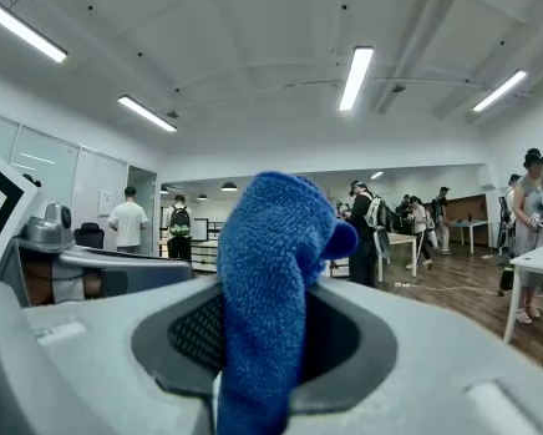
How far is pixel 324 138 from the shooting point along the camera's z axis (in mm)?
3572

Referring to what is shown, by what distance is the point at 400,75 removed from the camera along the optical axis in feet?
7.102

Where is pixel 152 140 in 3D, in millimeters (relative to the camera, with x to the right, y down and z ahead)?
(-2838, -1725, 3724)

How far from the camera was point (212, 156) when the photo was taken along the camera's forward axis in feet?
12.956

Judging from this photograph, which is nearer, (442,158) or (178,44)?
(178,44)

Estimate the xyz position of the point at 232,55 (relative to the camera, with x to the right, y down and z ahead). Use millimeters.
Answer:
(-605, -2416, 2145)

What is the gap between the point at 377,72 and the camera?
90.65 inches

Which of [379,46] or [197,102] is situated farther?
[197,102]

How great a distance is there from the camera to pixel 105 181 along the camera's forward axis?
2.748 m

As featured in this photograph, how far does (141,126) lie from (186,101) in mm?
1200

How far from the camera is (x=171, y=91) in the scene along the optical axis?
9.167ft

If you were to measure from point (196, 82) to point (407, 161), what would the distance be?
4486mm

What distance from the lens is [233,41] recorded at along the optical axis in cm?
189.1

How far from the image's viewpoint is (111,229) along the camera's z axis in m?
2.947

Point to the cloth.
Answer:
(264, 296)

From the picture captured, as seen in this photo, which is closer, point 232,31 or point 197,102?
point 232,31

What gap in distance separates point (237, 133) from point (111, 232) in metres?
3.269

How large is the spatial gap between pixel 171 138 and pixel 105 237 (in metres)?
2.767
